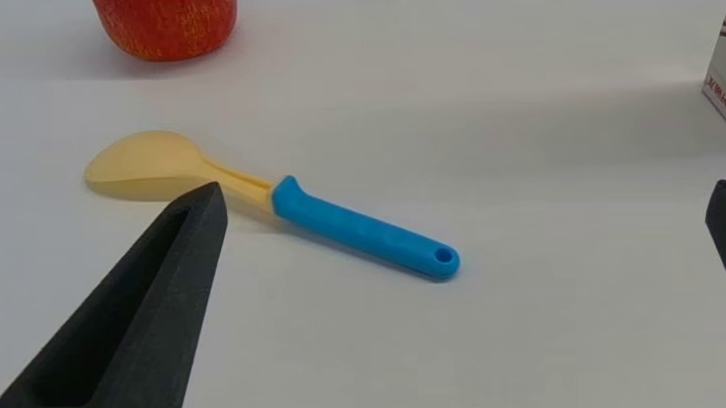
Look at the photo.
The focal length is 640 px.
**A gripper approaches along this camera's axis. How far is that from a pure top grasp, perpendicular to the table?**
50 degrees

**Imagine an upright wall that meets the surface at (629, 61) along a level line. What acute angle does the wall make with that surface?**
90 degrees

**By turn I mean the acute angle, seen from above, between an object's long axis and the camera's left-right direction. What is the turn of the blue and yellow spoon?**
24 degrees

